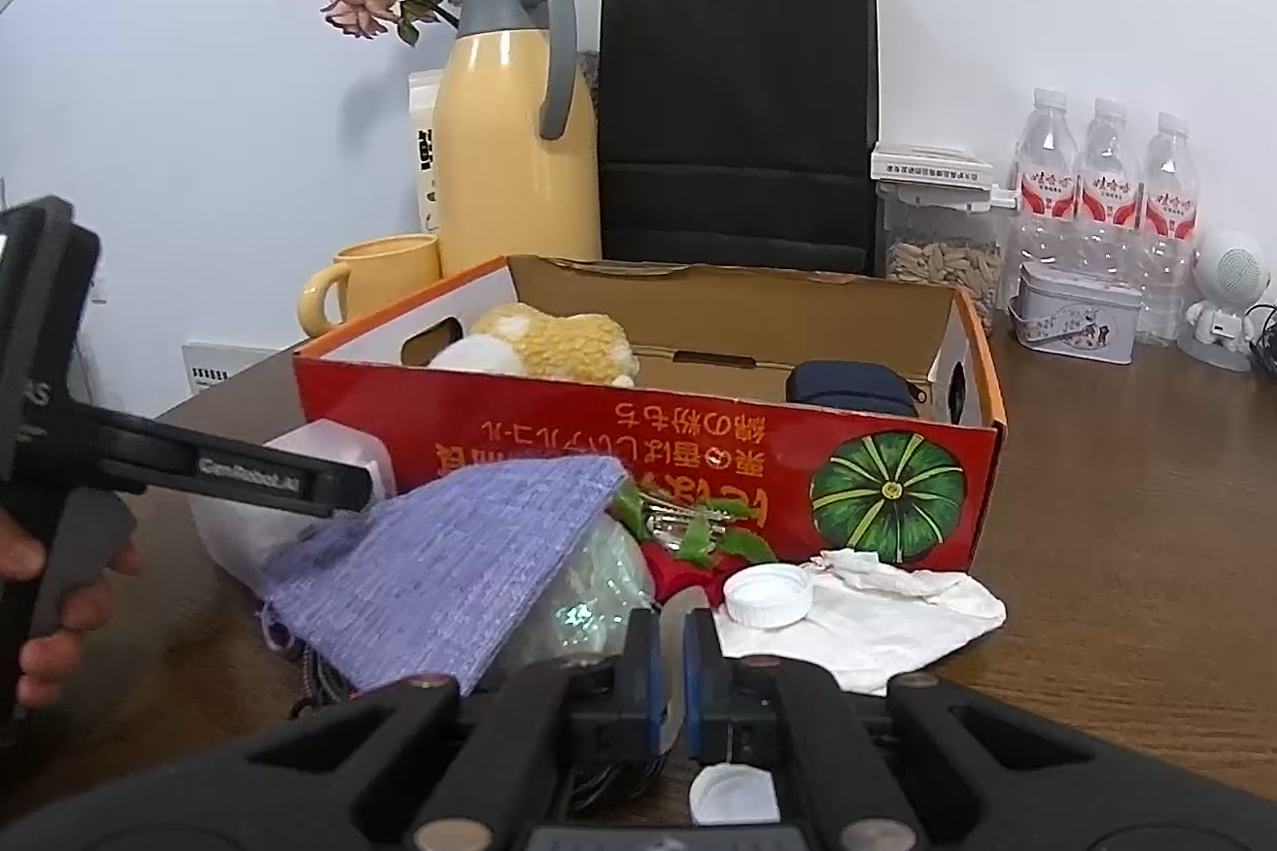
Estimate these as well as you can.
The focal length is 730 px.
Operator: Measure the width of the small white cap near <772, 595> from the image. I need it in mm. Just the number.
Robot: 30
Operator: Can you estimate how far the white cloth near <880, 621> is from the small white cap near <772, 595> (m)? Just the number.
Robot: 0.038
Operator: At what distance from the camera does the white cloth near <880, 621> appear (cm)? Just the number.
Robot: 23.2
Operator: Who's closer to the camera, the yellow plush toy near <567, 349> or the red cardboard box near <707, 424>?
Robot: red cardboard box
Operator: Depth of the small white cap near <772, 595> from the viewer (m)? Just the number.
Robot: 0.237
